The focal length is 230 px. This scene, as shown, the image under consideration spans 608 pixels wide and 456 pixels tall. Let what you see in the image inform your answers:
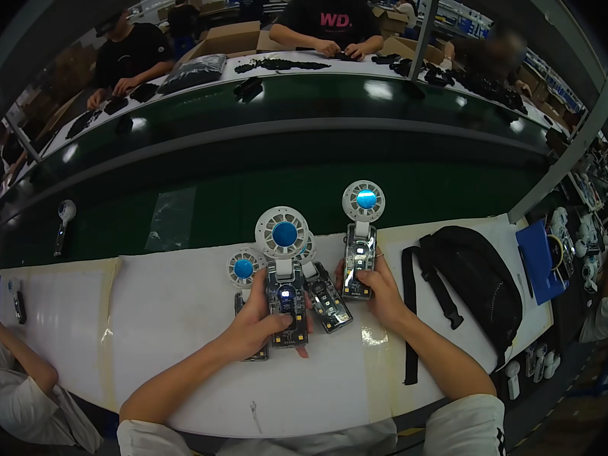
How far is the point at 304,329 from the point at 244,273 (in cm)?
11.6

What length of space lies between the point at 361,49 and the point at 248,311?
44.38 inches

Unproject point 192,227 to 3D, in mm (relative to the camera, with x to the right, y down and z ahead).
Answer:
(-215, -2, 416)

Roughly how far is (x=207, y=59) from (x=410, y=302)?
1.109 metres

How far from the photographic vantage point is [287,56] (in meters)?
0.852

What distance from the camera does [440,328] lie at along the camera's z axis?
1.089 ft

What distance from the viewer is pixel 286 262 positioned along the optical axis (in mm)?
275

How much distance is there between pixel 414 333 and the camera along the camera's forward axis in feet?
0.926

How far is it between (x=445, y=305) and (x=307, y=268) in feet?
0.845

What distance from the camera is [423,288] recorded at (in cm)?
35.9

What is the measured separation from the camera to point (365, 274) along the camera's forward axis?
0.974ft

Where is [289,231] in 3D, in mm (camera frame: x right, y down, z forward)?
(-16, 4, 256)

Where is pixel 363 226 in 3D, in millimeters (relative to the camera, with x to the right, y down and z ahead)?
(85, -3, 331)

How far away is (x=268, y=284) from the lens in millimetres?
266

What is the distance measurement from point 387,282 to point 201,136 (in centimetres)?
68.2

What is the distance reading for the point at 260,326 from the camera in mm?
236

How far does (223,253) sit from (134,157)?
1.754 feet

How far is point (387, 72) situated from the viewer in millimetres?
805
